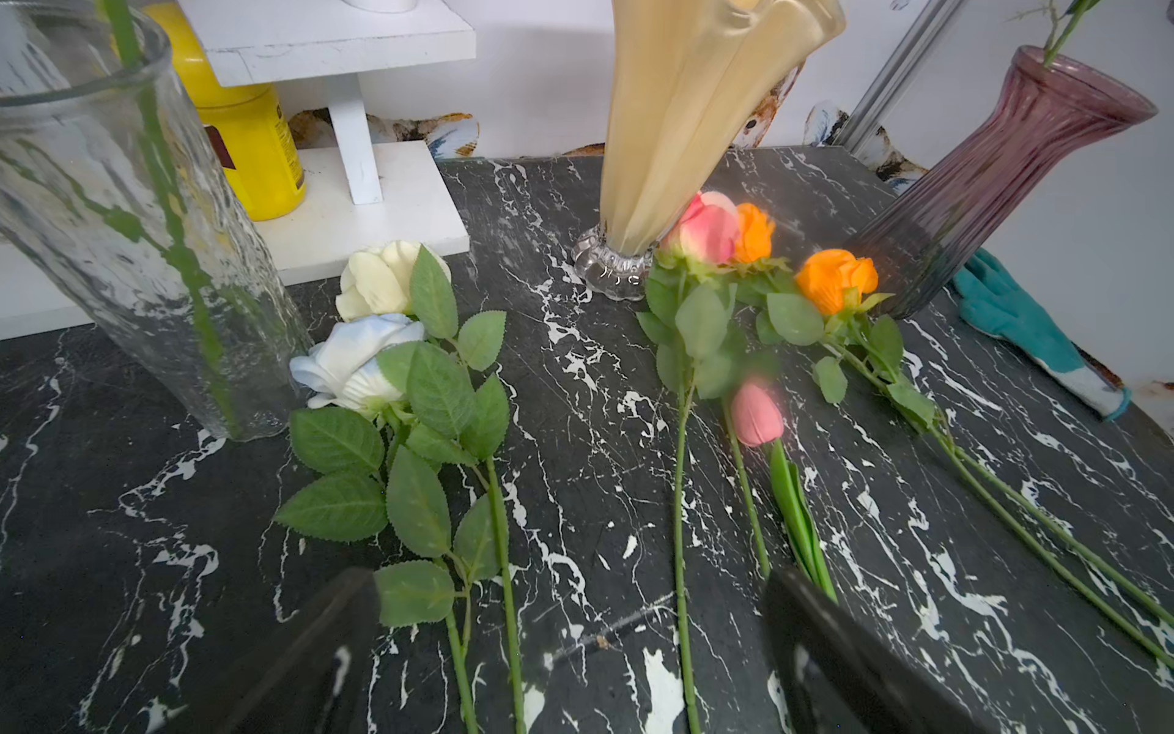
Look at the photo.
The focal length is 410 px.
Q: Would light from a torch held at the teal glove at (1000, 309) have to travel left or right across the picture to reach the pink tulip at (756, 414)?
A: Left.
Q: If x runs from the photo's left edge rightward, is the white-blue rose at (340, 370)'s x minus the teal glove at (1000, 309)'s x positive?
A: No.
Q: Counting items across the picture from one side, which side, left or right, should you count from for the pink tulip at (756, 414) to be counted before the white-blue rose at (340, 370)?
A: Right.
Q: Towing the white-blue rose at (340, 370) and the teal glove at (1000, 309) away from the lens together, is the teal glove at (1000, 309) the trailing one?
A: No.
